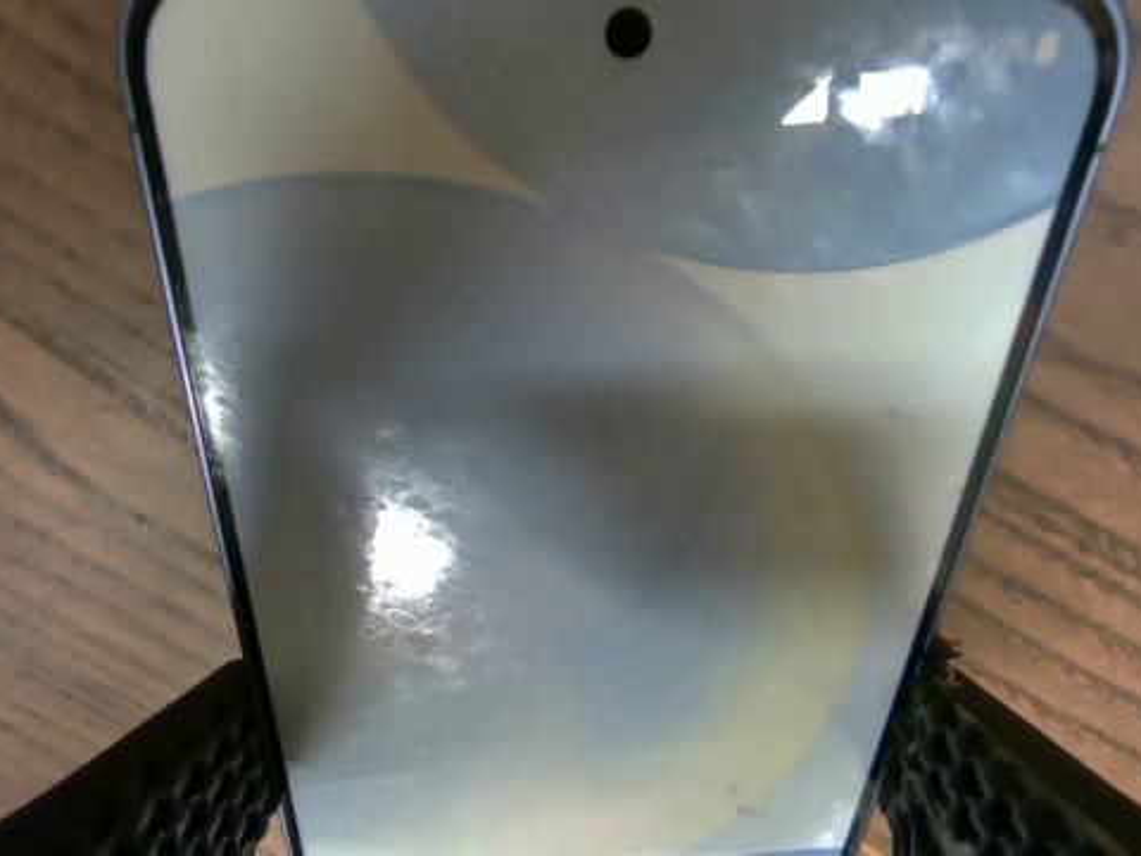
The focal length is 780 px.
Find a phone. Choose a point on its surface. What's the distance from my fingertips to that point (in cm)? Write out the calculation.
Where the fingertips would meet: at (541, 702), depth ≈ 9.5 cm
Phone: at (612, 257), depth ≈ 6.3 cm
Forward = object depth - fingertip depth = 6.3 - 9.5 = -3.2 cm
Right of the fingertips ≈ 0.6 cm
Down from the fingertips ≈ -4.8 cm
Total distance = sqrt(forward^2 + right^2 + down^2) = sqrt((-3.2)^2 + 0.6^2 + (-4.8)^2) = 5.8 cm
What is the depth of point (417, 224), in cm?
6.2
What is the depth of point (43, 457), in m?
0.09
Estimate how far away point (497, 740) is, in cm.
8.7
